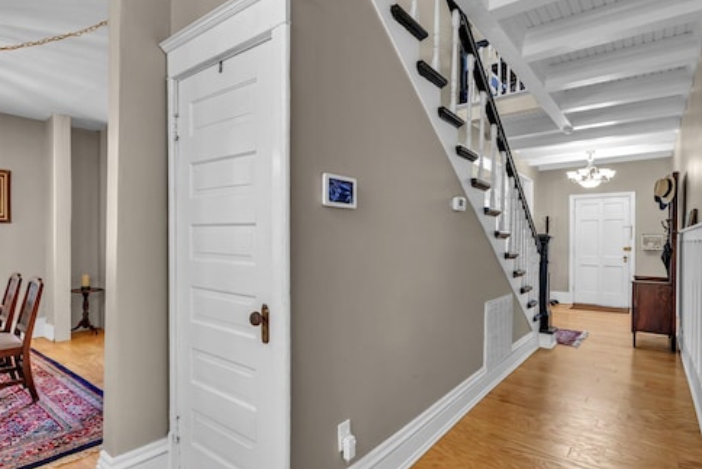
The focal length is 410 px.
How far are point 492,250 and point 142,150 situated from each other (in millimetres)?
2378

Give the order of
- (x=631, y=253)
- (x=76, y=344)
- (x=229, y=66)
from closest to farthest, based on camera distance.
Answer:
(x=229, y=66) → (x=76, y=344) → (x=631, y=253)

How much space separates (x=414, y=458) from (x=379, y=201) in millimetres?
1353

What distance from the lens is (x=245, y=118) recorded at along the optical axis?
166 cm

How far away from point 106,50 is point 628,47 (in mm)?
4202

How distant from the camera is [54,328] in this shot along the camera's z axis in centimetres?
473

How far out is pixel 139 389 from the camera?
191 cm

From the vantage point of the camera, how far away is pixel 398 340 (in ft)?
6.66

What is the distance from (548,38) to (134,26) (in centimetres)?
287

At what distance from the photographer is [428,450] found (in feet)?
7.21

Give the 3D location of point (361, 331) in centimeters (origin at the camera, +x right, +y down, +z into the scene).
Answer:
(5, 44, 181)

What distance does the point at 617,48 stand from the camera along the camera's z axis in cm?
344

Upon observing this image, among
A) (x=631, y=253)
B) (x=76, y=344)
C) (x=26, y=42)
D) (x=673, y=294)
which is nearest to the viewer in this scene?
(x=26, y=42)

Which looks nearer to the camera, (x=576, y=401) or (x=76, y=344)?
(x=576, y=401)

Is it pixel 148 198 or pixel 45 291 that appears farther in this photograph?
pixel 45 291

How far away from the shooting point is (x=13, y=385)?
3.02 m

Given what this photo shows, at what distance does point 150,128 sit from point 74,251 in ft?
13.7

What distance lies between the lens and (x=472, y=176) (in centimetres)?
271

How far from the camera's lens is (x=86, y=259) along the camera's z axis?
17.4 feet

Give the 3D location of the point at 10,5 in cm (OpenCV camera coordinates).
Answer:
(-200, -135, 256)

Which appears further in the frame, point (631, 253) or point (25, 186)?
point (631, 253)

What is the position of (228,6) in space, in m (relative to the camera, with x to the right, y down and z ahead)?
(-0.47, -0.89, 1.63)

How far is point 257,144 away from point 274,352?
2.55 ft
